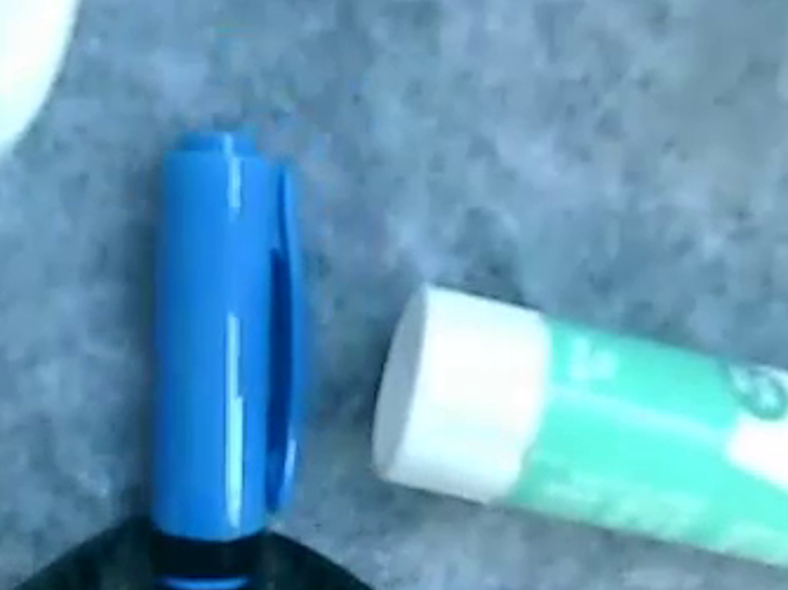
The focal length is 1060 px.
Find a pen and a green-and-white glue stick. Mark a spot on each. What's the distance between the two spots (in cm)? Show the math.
Pen: pixel (229, 252), depth ≈ 10.6 cm
Green-and-white glue stick: pixel (516, 405), depth ≈ 10.0 cm
Difference across the image ≈ 3.1 cm
Depth difference = 10.6 - 10.0 = 0.6 cm
Distance = √(difference across the image² + depth difference²) = √(3.1² + 0.6²) = 3.2 cm
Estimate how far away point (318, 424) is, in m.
0.116
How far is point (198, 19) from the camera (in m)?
0.107
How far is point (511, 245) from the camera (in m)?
0.112
